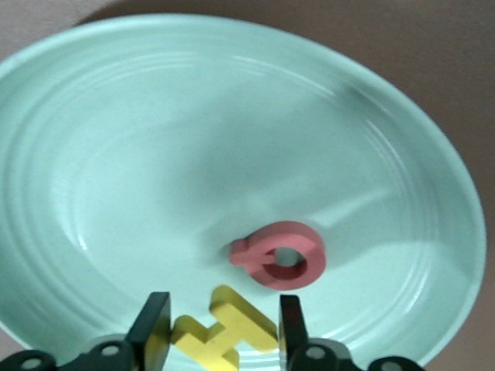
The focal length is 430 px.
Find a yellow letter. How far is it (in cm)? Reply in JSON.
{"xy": [224, 329], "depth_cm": 14.3}
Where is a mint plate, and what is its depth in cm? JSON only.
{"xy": [27, 176], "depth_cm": 16.7}
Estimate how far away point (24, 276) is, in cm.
19.0
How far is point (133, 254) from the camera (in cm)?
18.9
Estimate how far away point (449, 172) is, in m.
0.124
